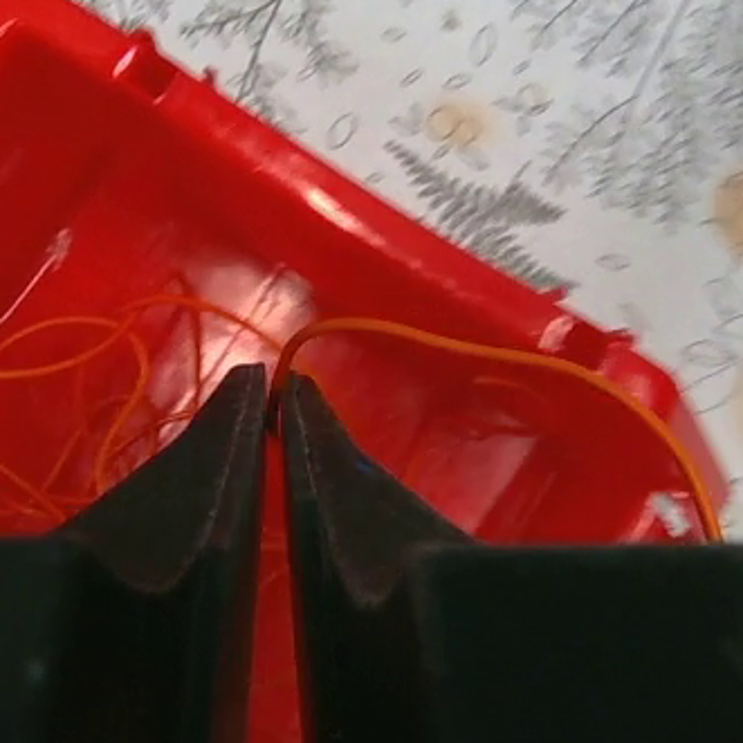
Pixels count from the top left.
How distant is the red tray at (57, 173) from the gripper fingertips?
roughly 8.2 cm

